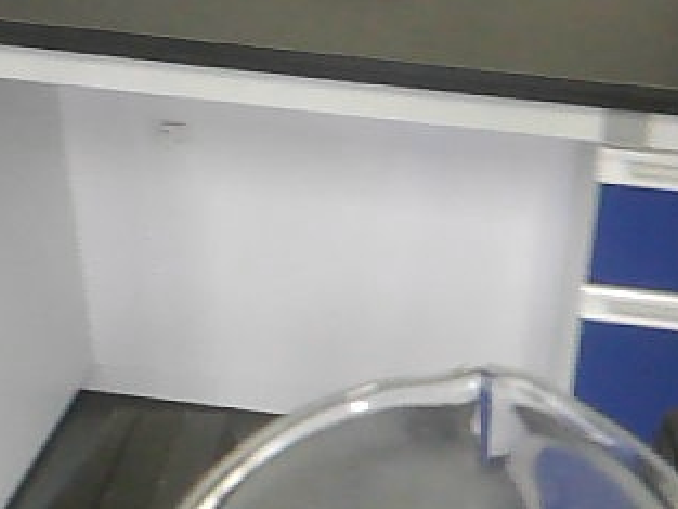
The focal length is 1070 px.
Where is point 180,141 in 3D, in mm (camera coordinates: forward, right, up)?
(1374, -198, 143)

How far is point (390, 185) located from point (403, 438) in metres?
1.237

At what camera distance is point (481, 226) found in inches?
52.73

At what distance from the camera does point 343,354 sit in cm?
149.8

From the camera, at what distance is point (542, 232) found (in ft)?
4.337

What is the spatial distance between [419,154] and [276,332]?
35.4 cm

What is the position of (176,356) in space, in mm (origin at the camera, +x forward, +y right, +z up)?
(1568, -229, -144)

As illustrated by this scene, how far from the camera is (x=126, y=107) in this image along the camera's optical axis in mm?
1367

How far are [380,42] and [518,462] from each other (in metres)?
0.844

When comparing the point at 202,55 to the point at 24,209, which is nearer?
the point at 202,55

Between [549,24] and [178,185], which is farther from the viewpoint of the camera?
[178,185]

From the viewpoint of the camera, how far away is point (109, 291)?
5.033ft

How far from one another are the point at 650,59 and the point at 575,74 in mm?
82

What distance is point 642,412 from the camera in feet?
3.308

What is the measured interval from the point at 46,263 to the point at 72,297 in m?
0.108

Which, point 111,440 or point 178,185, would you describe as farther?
point 178,185

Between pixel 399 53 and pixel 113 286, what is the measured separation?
0.749 m

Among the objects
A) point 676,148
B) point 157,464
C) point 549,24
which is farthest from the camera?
point 549,24

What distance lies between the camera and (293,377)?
5.056 ft

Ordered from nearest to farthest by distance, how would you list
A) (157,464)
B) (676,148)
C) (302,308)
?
(157,464)
(676,148)
(302,308)

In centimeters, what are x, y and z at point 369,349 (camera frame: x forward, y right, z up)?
(148.3, 4.3, -13.1)

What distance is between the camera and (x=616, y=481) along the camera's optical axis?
0.099 meters

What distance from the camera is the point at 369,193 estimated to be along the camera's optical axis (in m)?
1.353
